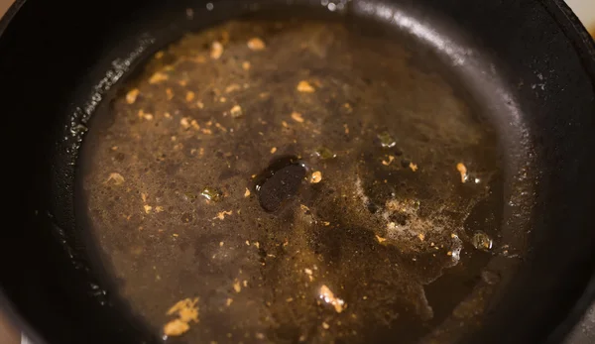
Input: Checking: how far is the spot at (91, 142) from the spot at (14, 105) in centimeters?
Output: About 4.0 centimetres apart.
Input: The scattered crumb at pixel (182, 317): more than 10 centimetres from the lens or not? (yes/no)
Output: Yes.
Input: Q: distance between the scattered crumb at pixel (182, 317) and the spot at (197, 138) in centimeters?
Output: They're about 9.2 centimetres apart.
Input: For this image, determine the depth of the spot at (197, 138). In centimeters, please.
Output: I'd say 36.0 centimetres.
